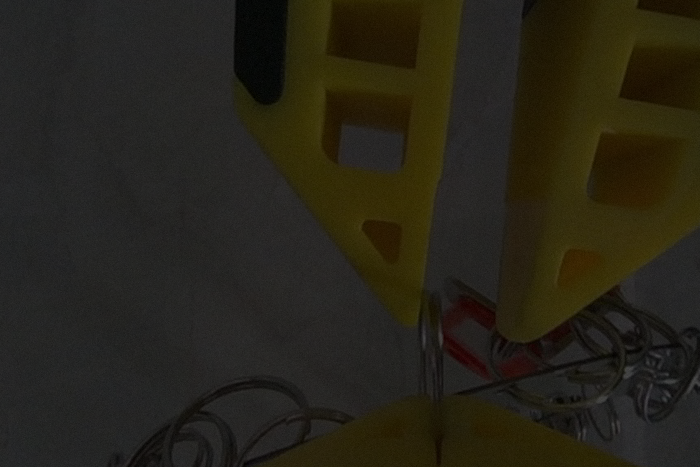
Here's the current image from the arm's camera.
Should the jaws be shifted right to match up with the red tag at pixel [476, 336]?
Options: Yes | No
Yes
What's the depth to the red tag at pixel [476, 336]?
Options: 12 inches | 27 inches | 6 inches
12 inches
